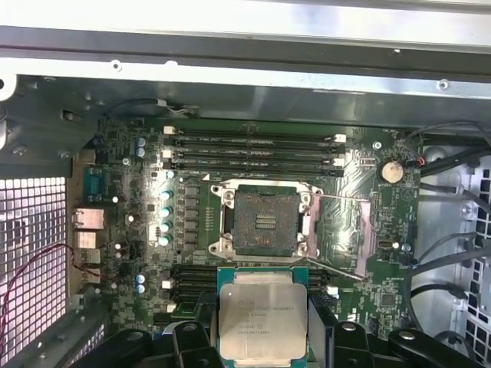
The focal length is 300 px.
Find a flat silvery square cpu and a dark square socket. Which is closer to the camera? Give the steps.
Flat silvery square cpu: at (262, 317), depth ≈ 14.4 cm
Dark square socket: at (265, 222), depth ≈ 28.1 cm
Depths: 14.4 < 28.1
Answer: flat silvery square cpu
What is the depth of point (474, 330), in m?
0.291
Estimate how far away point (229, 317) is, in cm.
14.2
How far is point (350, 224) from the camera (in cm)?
28.5
